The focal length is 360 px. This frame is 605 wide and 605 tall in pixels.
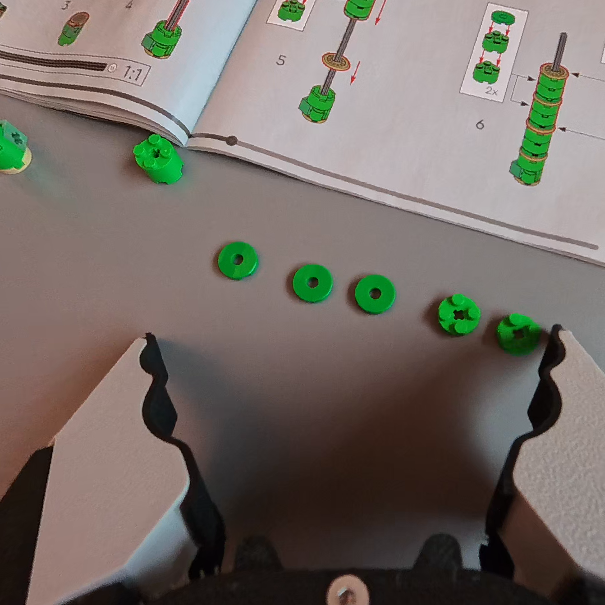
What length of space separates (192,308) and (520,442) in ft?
0.42

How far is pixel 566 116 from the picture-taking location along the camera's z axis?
158 mm

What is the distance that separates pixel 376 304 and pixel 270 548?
3.92 inches

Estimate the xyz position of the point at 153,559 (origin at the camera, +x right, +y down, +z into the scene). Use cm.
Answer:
(-2.5, 4.4, 6.1)

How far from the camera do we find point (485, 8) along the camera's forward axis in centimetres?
18.4

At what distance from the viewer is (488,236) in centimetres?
14.6

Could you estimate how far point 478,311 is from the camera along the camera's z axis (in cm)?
13.1

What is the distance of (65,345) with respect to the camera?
0.518ft

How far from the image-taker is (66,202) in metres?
0.18

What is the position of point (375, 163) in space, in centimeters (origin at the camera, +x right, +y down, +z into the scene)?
(3.4, -5.9, 16.4)

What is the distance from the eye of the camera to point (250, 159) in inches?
6.69

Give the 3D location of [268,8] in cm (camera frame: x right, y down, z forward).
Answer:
(-1.2, -13.6, 19.5)

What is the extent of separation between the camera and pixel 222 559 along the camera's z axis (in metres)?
0.12

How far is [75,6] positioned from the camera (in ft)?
0.69

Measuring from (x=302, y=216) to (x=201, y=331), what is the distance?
0.06m

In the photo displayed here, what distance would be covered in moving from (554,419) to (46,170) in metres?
0.22

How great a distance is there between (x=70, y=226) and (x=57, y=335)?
4.8 centimetres
